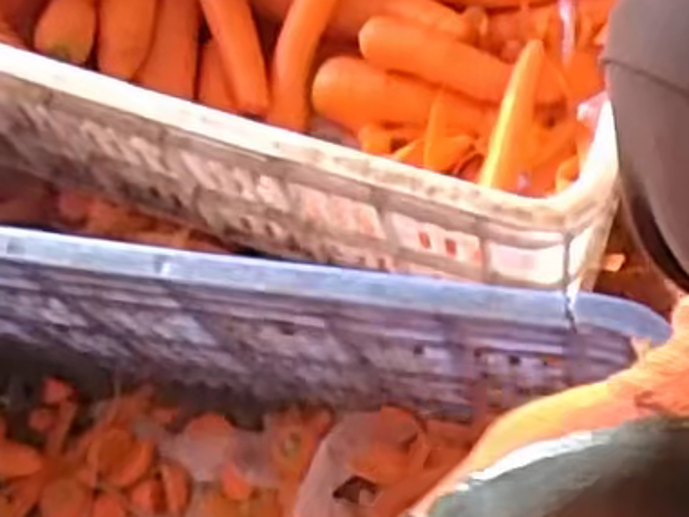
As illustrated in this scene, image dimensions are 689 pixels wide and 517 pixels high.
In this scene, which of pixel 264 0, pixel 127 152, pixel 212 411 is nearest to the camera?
pixel 127 152

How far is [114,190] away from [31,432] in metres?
0.180

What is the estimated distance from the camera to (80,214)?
2.823 ft

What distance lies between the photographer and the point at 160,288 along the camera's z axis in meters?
0.595

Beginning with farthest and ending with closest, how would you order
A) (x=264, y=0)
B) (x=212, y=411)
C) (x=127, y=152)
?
(x=264, y=0) > (x=212, y=411) > (x=127, y=152)

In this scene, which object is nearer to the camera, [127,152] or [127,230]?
[127,152]

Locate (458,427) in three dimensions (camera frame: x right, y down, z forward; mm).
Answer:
(76, 111, 754)

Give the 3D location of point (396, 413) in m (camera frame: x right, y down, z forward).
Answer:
(0.036, 0.102, 0.763)

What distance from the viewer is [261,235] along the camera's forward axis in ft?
2.636

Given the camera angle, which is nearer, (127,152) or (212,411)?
(127,152)

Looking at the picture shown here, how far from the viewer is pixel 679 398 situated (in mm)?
286

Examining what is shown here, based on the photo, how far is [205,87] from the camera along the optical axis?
0.850 meters

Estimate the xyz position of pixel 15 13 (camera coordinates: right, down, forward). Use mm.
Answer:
(-237, -179, 846)

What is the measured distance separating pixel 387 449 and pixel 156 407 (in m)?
0.176

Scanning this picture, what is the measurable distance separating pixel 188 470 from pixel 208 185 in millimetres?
195

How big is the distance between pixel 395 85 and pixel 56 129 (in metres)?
0.245

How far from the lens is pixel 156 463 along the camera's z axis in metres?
0.802

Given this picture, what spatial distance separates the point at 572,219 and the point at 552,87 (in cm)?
30.9

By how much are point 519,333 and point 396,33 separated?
364 millimetres

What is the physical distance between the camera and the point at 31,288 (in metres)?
0.639

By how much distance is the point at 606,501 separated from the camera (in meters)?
0.276

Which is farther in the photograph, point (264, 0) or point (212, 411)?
point (264, 0)

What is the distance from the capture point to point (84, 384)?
0.854 meters
